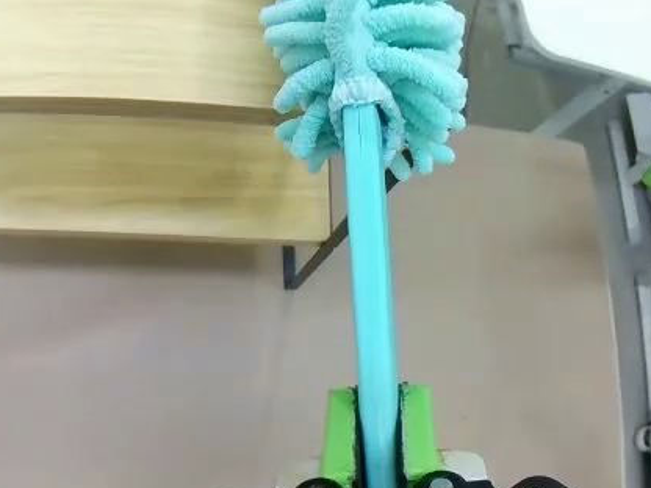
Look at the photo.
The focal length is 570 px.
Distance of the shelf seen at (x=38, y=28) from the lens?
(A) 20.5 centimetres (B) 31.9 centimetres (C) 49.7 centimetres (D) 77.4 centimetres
(A)
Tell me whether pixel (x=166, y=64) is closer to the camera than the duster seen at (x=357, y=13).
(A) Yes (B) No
(B)
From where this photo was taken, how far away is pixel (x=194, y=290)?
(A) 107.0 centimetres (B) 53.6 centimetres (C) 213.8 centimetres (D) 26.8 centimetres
(B)
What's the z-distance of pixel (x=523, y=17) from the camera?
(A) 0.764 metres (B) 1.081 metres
(A)
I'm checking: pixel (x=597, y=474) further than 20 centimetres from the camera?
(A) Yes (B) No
(A)
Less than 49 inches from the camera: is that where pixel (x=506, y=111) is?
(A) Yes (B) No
(B)
